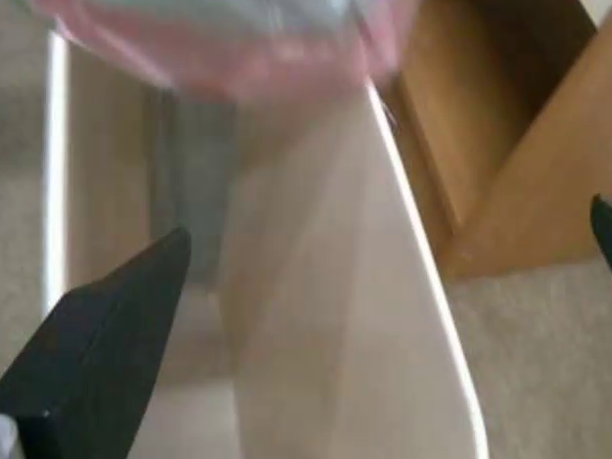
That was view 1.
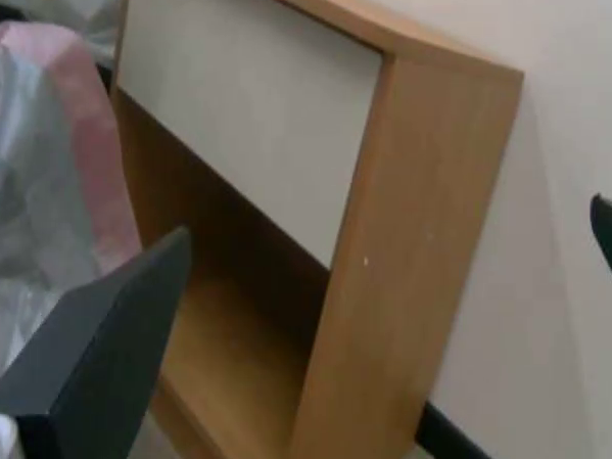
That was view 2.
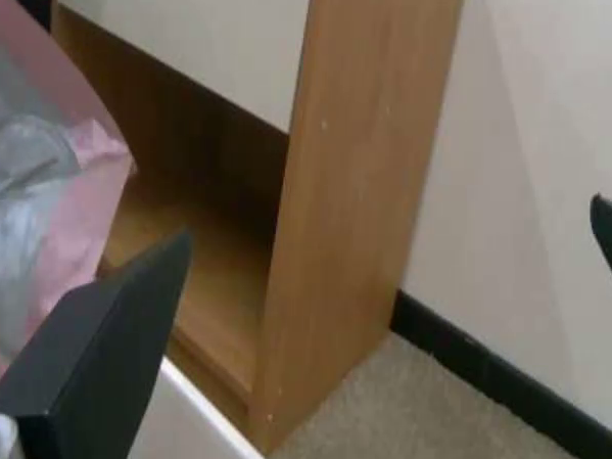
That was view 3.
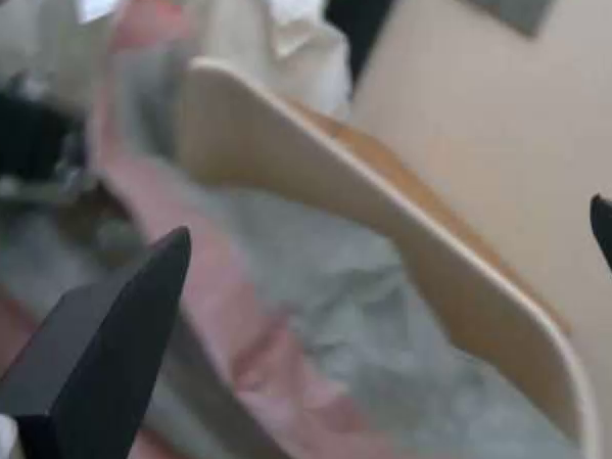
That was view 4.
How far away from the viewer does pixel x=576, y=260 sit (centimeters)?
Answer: 66.7 centimeters
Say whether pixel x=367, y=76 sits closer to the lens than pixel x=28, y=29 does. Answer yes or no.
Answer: no
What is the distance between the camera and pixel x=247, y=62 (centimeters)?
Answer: 71.9 centimeters
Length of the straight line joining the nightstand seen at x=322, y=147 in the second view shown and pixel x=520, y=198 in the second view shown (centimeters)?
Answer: 34.2 centimeters
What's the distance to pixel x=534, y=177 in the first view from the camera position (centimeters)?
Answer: 46.5 centimeters
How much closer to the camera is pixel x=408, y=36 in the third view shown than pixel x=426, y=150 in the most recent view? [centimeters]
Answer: 29.6 centimeters
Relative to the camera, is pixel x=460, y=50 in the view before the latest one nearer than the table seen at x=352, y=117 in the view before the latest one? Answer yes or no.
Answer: no
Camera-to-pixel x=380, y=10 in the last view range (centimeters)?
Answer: 88.7 centimeters
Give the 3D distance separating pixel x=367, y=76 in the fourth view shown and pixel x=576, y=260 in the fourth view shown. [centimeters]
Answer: 44.5 centimeters
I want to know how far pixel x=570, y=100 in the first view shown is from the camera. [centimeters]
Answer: 39.3 centimeters
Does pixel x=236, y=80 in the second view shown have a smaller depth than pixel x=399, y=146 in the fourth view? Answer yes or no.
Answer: yes
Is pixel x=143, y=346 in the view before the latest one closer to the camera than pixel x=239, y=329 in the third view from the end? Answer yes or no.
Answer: yes
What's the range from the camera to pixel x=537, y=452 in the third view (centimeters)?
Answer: 65.0 centimeters
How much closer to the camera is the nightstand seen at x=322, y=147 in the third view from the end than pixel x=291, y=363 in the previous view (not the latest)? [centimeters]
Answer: 11.6 centimeters
